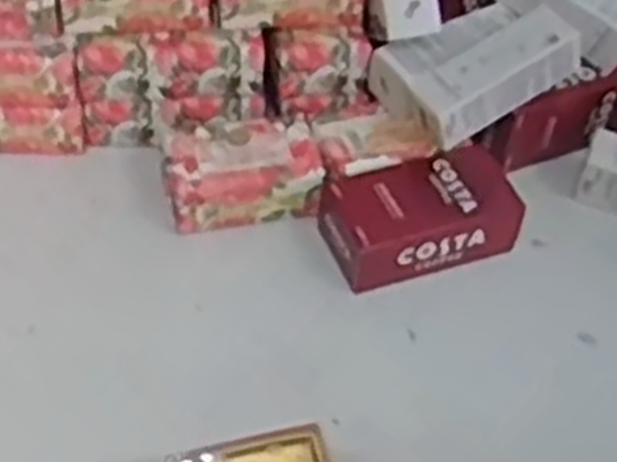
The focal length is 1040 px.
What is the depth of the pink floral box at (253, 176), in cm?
63.2
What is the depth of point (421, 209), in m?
0.59
